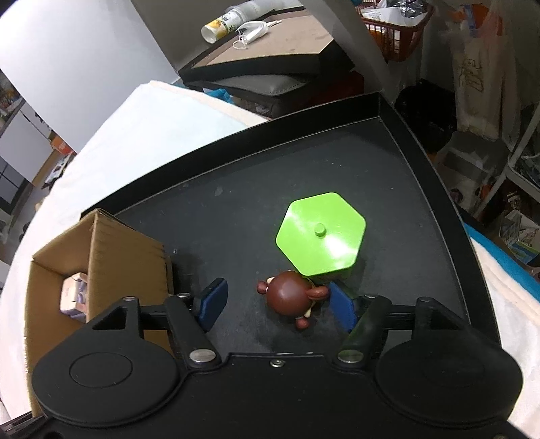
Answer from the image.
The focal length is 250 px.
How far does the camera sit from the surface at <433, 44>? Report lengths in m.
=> ~0.39 m
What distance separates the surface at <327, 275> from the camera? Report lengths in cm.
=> ~15 cm
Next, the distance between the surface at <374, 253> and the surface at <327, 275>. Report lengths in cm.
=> ~6 cm
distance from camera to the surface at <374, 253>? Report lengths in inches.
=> ~7 in
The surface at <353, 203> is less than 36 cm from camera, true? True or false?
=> true
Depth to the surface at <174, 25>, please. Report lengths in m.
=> ~0.48 m
